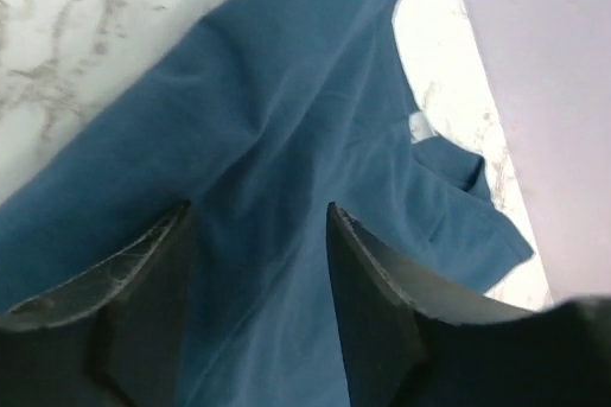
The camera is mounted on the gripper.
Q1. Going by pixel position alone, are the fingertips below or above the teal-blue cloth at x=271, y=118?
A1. below

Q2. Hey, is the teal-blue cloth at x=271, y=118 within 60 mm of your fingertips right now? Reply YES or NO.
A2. YES

